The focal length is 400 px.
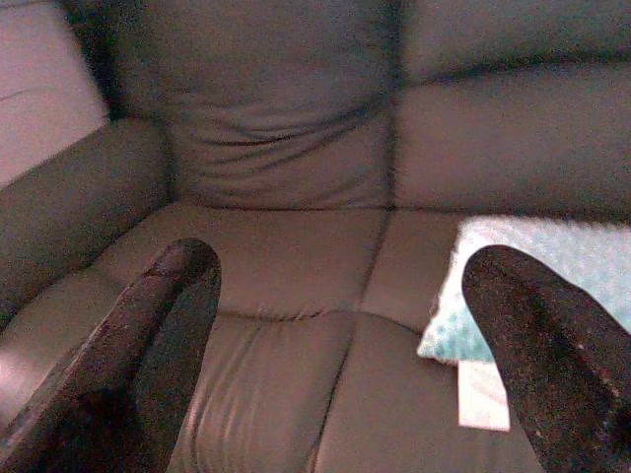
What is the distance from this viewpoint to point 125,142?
35.58 inches

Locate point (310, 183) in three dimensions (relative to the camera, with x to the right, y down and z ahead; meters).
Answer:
(-0.018, -0.112, 0.840)

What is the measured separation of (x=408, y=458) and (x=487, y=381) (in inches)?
4.64

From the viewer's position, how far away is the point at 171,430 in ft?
0.235

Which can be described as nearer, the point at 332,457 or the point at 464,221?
the point at 332,457

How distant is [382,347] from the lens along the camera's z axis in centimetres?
53.5

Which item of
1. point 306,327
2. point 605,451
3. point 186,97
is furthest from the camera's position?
point 186,97

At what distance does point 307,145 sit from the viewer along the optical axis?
82.4 centimetres

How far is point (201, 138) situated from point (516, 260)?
33.73 inches

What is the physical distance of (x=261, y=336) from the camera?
1.894ft

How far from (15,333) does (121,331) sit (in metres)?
0.767

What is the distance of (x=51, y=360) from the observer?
602 millimetres

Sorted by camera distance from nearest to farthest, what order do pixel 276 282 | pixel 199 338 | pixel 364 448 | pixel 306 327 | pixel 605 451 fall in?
pixel 605 451
pixel 199 338
pixel 364 448
pixel 306 327
pixel 276 282

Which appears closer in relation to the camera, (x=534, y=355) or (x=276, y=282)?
(x=534, y=355)

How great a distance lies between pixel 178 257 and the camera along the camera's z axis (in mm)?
88

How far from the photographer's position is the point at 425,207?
801 mm

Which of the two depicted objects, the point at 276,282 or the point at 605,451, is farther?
the point at 276,282

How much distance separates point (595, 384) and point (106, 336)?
7.5 centimetres

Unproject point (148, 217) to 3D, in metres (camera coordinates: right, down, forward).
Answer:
(-0.389, -0.045, 0.907)

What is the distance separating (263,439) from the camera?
47.1cm

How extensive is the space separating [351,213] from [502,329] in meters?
0.748

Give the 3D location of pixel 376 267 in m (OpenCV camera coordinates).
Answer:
(0.097, 0.052, 0.677)

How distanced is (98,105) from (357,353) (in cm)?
86.9
